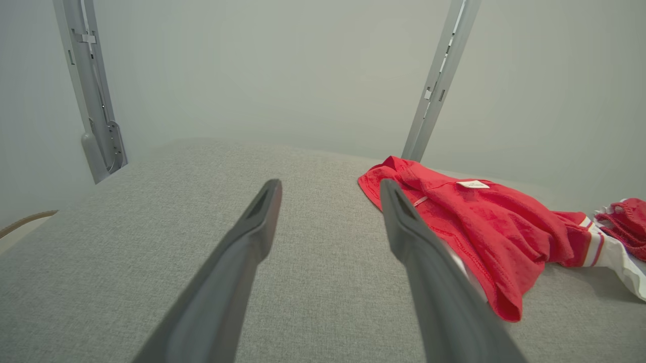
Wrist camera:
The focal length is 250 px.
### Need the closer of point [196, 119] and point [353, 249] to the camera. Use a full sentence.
Measured from the camera, the closer of point [196, 119] and point [353, 249] is point [353, 249].

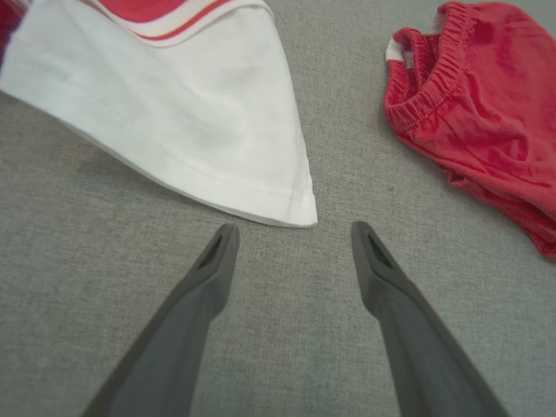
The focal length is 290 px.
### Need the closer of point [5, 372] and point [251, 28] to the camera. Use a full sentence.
Measured from the camera, the closer of point [5, 372] and point [251, 28] is point [5, 372].

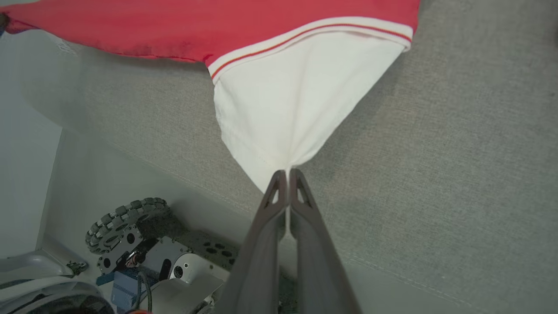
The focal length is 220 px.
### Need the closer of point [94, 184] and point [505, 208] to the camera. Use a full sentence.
Measured from the camera, the closer of point [94, 184] and point [505, 208] is point [505, 208].

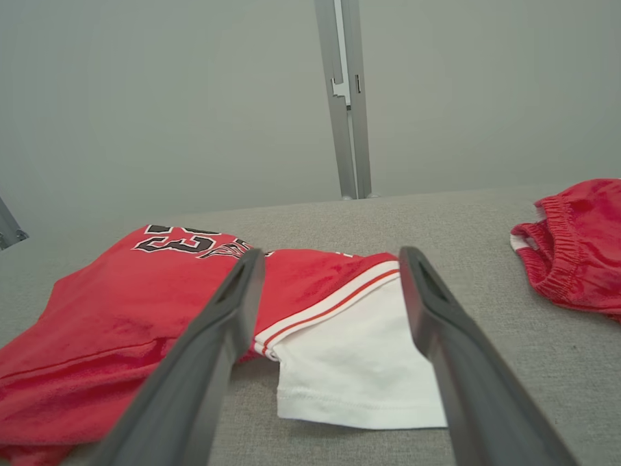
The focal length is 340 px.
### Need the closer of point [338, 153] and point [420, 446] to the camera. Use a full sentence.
Measured from the camera, the closer of point [338, 153] and point [420, 446] is point [420, 446].

